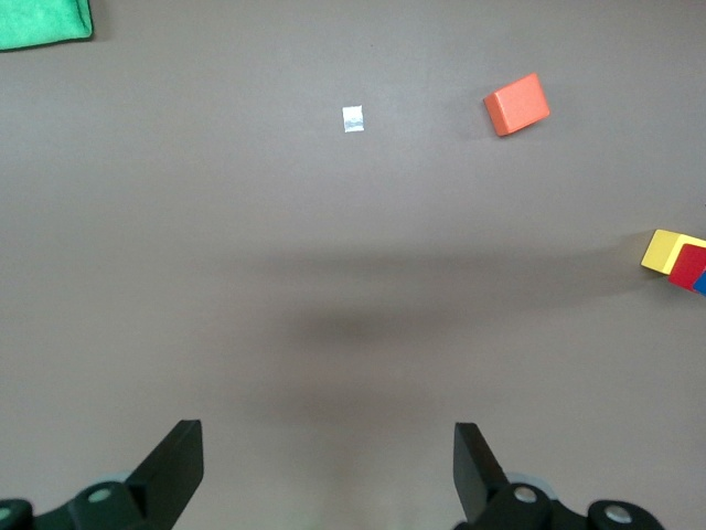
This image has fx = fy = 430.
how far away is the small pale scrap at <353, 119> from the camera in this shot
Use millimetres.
533 mm

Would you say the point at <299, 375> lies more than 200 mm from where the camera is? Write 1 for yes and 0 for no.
1

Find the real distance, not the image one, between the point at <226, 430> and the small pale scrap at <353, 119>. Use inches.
19.1 in

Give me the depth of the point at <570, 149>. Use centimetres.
52.6 cm

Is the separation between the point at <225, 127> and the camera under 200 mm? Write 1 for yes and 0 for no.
0

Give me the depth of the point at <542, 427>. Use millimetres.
615 mm

